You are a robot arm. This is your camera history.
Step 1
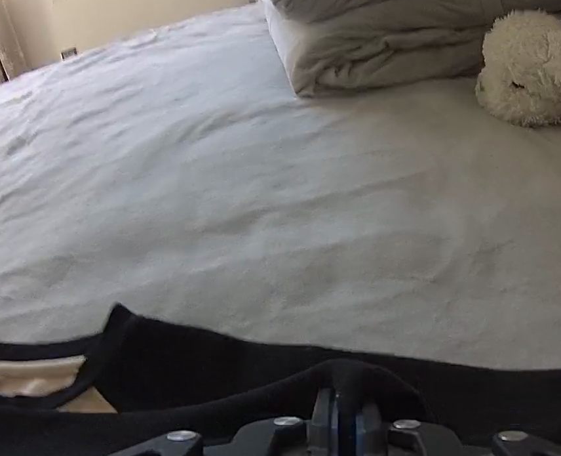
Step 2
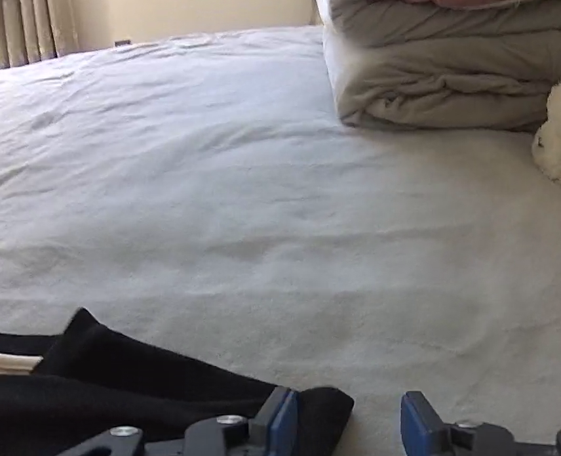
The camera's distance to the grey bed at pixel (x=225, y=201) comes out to 0.388 m.
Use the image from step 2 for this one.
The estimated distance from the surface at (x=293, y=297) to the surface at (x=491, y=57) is 0.374 m.
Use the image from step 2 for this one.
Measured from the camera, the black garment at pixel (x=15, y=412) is 0.205 m away.
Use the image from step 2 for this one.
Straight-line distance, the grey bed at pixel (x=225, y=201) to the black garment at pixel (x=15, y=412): 0.231 m.
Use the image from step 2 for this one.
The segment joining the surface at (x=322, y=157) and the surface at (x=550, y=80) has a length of 0.282 m.
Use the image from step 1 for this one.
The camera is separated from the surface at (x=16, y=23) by 2.108 m.
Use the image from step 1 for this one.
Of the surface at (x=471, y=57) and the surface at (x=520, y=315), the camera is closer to the surface at (x=520, y=315).
